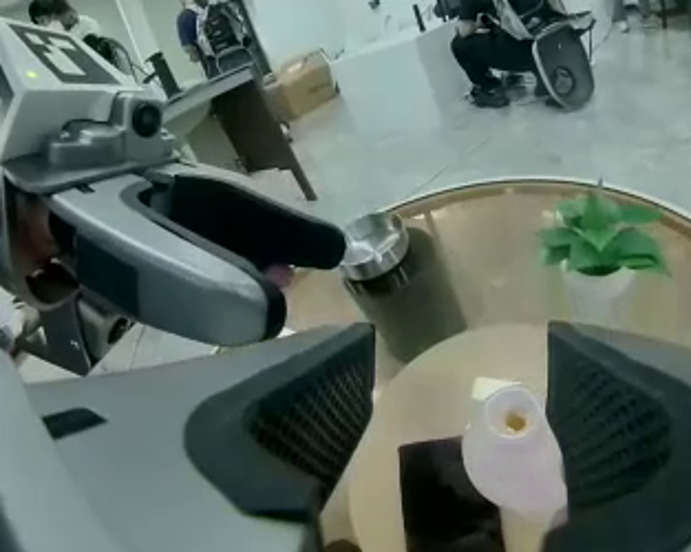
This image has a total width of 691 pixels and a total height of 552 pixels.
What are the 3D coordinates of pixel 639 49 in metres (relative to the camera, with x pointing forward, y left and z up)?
(1.421, -2.122, 1.568)

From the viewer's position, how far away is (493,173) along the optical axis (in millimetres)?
1249

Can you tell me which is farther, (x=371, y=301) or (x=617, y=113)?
(x=617, y=113)

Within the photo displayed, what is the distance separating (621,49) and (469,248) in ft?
8.802

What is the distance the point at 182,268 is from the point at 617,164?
52.52 inches

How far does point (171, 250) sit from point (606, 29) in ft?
12.944

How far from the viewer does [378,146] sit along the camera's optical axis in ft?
6.630

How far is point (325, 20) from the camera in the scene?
16.101 ft

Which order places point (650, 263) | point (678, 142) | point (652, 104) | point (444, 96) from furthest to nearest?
1. point (444, 96)
2. point (652, 104)
3. point (678, 142)
4. point (650, 263)

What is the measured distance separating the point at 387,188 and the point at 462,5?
1144 mm

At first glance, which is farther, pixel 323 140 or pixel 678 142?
pixel 323 140

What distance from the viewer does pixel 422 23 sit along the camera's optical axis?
166.2cm

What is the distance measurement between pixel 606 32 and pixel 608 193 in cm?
348.0

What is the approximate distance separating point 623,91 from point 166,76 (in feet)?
7.302

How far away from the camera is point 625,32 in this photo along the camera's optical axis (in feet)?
5.794

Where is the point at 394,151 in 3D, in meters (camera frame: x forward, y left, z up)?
(1.861, -0.261, 0.716)

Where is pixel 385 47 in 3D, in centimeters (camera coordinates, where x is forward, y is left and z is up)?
(169.4, -16.5, 134.1)

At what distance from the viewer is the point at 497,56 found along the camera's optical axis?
4.704 ft

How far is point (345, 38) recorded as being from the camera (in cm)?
506.5

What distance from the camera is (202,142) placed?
66.98 inches

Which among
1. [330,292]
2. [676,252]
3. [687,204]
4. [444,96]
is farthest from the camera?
[444,96]

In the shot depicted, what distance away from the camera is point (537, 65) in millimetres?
1226

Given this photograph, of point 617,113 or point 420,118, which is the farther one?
point 420,118
